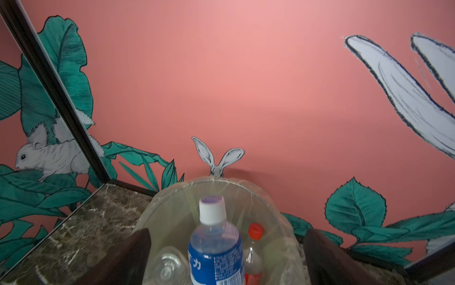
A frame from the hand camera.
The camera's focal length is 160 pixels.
The distance from the camera to the bottle at 252,251 comes out to 33.8 cm.
To center the bottle at 252,251 on the tool axis, the gripper moves 5.9 cm right and 25.0 cm down.
